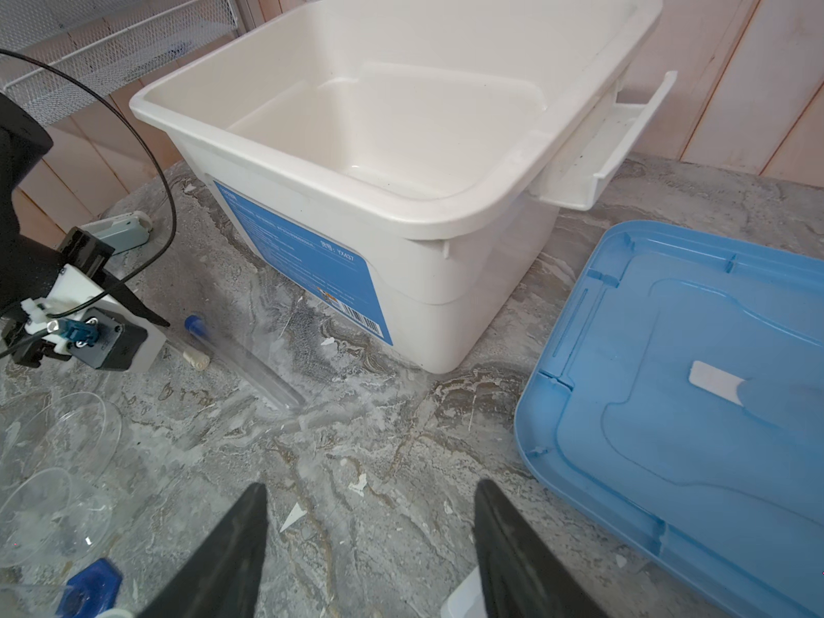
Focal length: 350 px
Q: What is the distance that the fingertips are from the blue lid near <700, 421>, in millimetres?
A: 245
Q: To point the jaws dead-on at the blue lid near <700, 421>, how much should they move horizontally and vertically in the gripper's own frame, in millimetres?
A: right 212; down 74
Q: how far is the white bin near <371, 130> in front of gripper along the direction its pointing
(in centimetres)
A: 40.1
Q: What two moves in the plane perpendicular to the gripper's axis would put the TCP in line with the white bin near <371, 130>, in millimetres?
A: right 7; up 74
